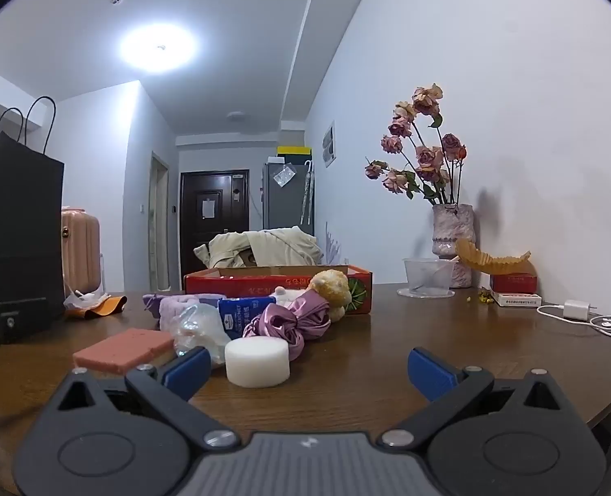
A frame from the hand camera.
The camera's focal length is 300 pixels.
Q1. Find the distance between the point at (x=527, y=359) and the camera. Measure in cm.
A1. Estimated at 25.1 cm.

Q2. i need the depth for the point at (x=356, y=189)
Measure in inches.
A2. The point at (x=356, y=189) sits about 76.4 in away.

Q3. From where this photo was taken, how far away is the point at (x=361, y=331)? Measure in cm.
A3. The point at (x=361, y=331) sits about 40.7 cm away.

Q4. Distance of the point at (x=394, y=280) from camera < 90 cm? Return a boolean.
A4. false

